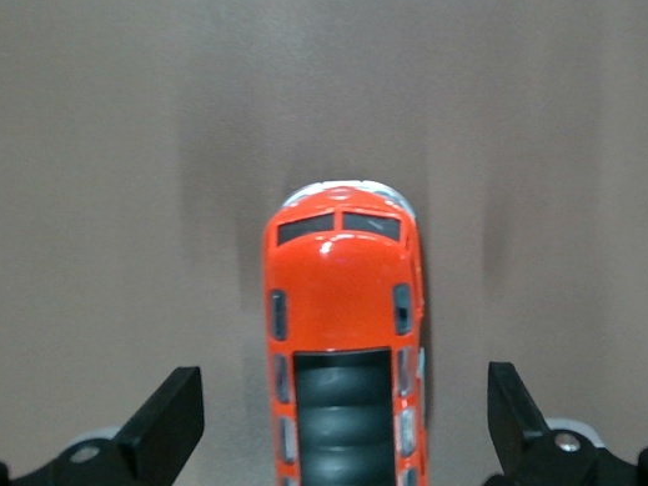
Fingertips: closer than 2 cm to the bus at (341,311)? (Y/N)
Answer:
N
